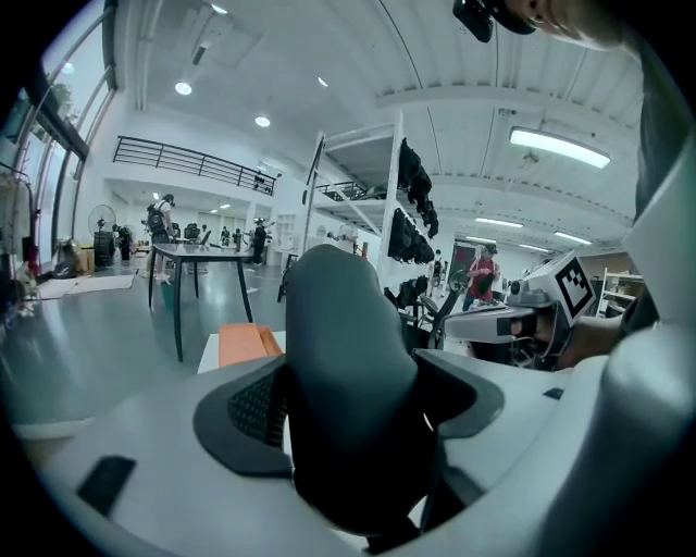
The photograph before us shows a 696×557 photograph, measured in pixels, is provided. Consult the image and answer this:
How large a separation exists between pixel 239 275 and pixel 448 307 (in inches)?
70.21

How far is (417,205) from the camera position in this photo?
1.274 metres

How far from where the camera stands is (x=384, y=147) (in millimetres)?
890

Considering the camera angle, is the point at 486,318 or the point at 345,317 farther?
the point at 486,318

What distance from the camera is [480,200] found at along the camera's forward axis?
3.287 meters

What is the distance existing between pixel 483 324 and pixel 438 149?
300.9cm

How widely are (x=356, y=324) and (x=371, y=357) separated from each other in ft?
0.069

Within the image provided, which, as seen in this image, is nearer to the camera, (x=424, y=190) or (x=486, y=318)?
(x=486, y=318)

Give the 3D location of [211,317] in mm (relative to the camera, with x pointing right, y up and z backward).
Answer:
(-1592, -496, -1532)

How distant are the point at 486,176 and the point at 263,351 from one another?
390.5 centimetres

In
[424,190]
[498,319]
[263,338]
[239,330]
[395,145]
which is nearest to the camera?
[498,319]

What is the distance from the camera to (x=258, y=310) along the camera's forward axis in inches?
78.34

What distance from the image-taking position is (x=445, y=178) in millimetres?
2738

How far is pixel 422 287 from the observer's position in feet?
6.210

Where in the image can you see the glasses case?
[244,344]

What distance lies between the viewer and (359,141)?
0.879 m

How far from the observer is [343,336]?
9.2 centimetres

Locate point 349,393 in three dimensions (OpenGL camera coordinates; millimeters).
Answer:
(0, -66, -80)
